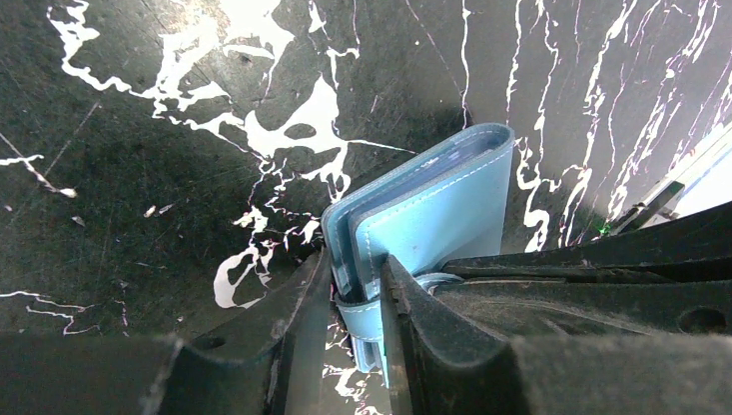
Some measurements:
Now find how far the point at (x=34, y=63) is from the point at (x=327, y=392). Measure in centimeters. Round it. Say it as you would aloud. -> seventeen centimetres
The point at (x=678, y=125) vs the point at (x=585, y=252): how much deeper into the scene is the first in centimeters? Round it. Say it as you would aloud. -> twenty centimetres
Which is closer to the camera if you compare the point at (x=327, y=392) and the point at (x=477, y=68)? -> the point at (x=477, y=68)
How far away does the point at (x=593, y=103) sit from the point where this was shot in centimeters? Round it. Say it as you would aloud. -> twenty-two centimetres
From where the camera sits, does the point at (x=609, y=78) lie nearer than the point at (x=34, y=63)? -> no
Taking depth into account, what's the distance between the point at (x=593, y=103) and the point at (x=477, y=68) in centimeters? Round it. Say it as you would aloud. -> eleven centimetres
